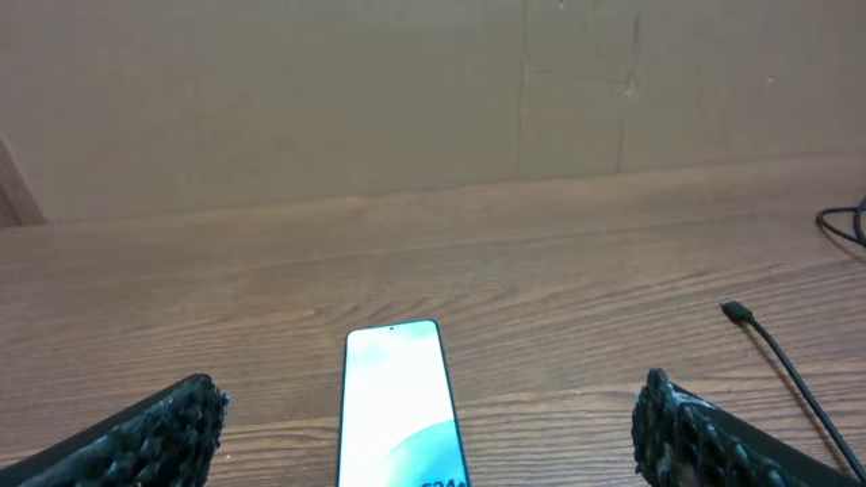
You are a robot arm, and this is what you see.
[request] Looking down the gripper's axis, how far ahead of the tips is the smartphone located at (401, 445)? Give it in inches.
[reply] 4.5
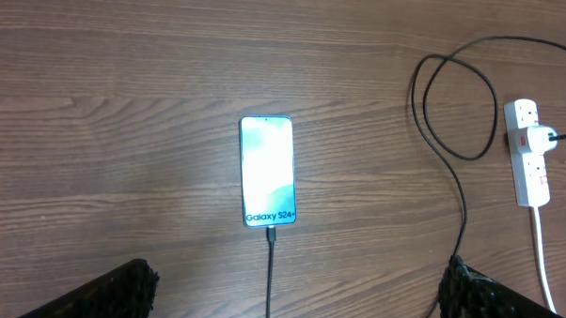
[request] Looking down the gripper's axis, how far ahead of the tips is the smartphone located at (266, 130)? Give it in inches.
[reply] 14.0
